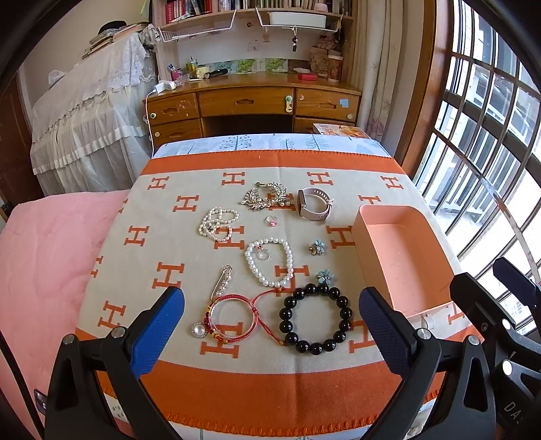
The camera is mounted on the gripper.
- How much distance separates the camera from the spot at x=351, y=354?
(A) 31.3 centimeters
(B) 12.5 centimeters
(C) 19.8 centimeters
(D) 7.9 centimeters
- C
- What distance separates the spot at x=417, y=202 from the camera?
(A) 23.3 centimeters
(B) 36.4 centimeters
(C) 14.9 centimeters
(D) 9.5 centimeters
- B
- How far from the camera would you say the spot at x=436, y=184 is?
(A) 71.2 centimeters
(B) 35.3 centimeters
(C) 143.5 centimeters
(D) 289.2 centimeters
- A
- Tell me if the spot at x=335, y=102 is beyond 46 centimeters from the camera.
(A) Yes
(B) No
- A
